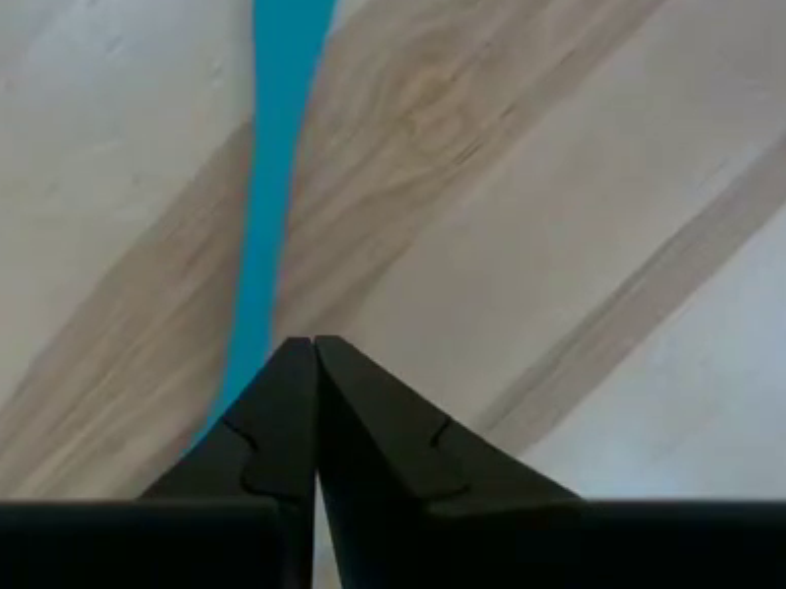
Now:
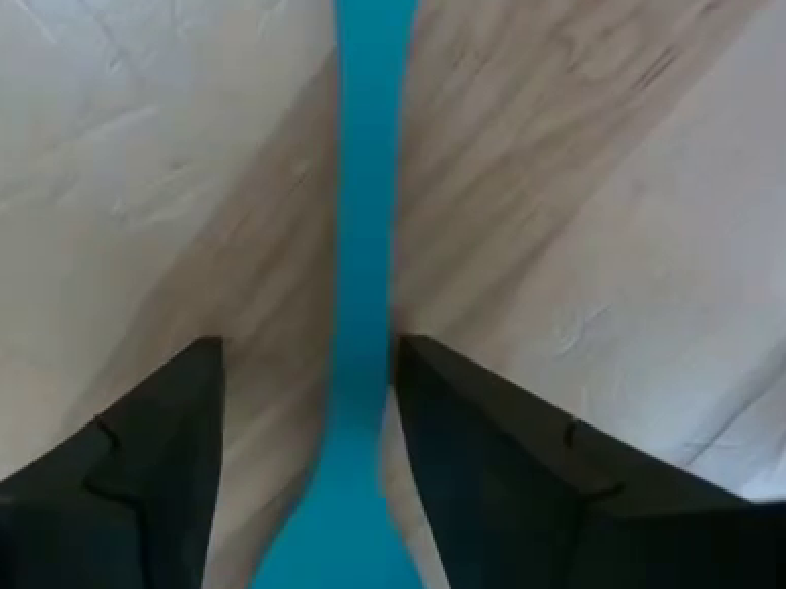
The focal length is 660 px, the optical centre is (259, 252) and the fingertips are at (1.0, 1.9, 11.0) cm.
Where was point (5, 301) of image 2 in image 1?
[3, 266]
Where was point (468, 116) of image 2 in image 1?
[340, 168]
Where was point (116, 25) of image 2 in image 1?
[105, 82]
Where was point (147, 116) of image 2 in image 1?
[120, 145]
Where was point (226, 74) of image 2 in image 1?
[177, 122]
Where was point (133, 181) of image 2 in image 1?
[105, 188]
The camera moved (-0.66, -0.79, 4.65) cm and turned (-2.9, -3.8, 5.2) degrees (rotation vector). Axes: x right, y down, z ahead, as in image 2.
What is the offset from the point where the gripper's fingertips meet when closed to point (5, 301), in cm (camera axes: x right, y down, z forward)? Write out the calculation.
Match in image 1: (3, 266)
Lens distortion: small
Without the rotation = (3, 266) rotated by (2.9, 3.8, -5.2) degrees = (53, 253)
Parallax in x = 53 − 5 = 48 px
Pixels from centre = 53 − 259 = -206 px
Depth = (focal length × move right − pixels from centre × move ahead) / parallax = (660 × (-0.66) − (-206) × 4.65) / 48 = (-435.6 − (-957.9)) / 48 = 522.3 / 48 = 10.9 cm
Right of the camera = (x − centre x) × depth / focal length = (5 − 259) × 10.9 / 660 = -4.2 cm
Down from the camera = (y − centre y) × depth / focal length = (301 − 252) × 10.9 / 660 = 0.8 cm
From the fingertips = (right, down, depth) − fingertips = (-4.2, 0.8, 10.9) − (1.0, 1.9, 11.0) = (-5.2, -1.1, -0.1) cm
Between the fingers? no
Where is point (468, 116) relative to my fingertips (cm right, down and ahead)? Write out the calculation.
Match in image 1: (340, 168)
Lens distortion: small
Without the rotation = (340, 168) rotated by (2.9, 3.8, -5.2) degrees = (376, 124)
Parallax in x = 376 − 468 = -92 px
Pixels from centre = 376 − 259 = 117 px
Depth = (focal length × move right − pixels from centre × move ahead) / parallax = (660 × (-0.66) − 117 × 4.65) / (-92) = (-435.6 − 544.05) / (-92) = -979.65 / (-92) = 10.6 cm
Right of the camera = (x − centre x) × depth / focal length = (468 − 259) × 10.6 / 660 = 3.4 cm
Down from the camera = (y − centre y) × depth / focal length = (116 − 252) × 10.6 / 660 = -2.2 cm
From the fingertips = (right, down, depth) − fingertips = (3.4, -2.2, 10.6) − (1.0, 1.9, 11.0) = (2.4, -4.1, -0.4) cm
Between the fingers? no
